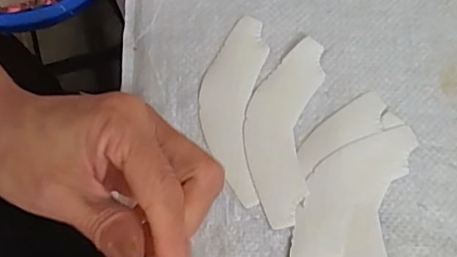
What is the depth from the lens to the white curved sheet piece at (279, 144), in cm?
30.4
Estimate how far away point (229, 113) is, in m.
0.305
